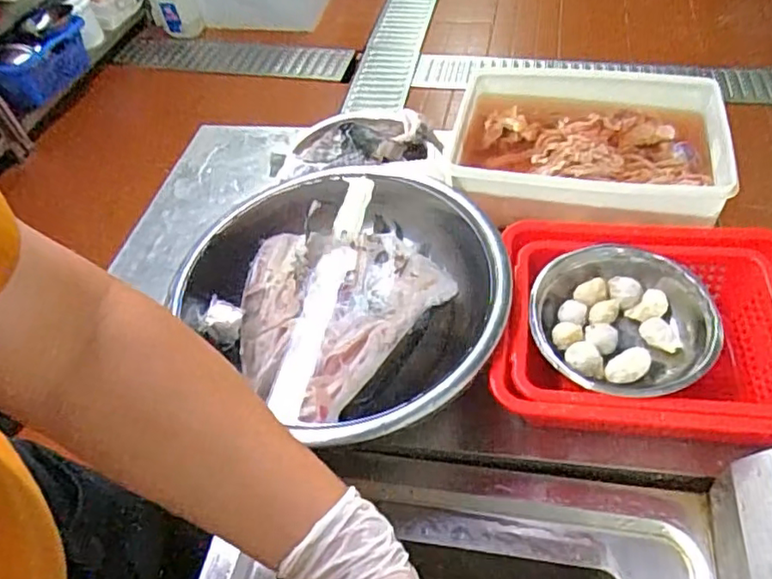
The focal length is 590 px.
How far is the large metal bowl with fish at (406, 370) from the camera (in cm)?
65.4
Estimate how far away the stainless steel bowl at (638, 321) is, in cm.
60.5
